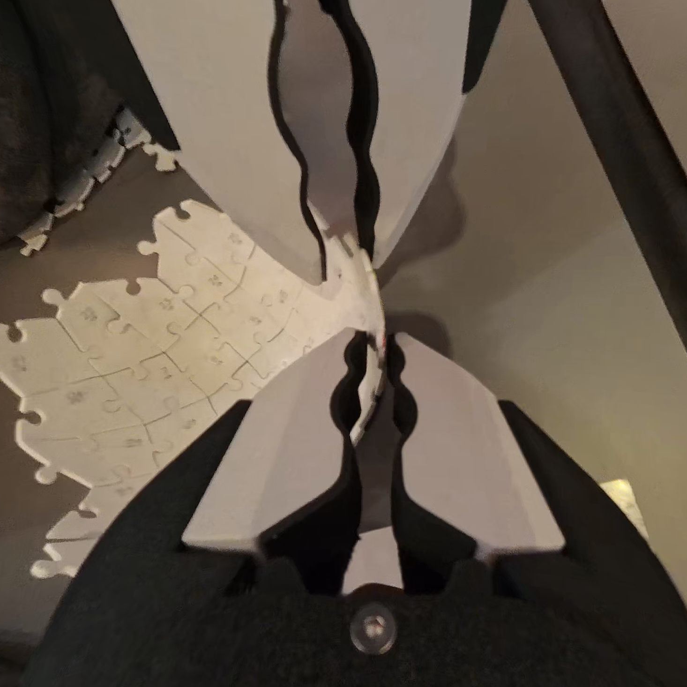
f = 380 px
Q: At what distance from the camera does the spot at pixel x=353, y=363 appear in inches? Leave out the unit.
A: 4.5
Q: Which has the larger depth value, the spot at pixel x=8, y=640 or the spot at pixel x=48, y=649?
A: spot at pixel x=8, y=640
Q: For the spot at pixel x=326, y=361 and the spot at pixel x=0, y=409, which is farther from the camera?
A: spot at pixel x=0, y=409
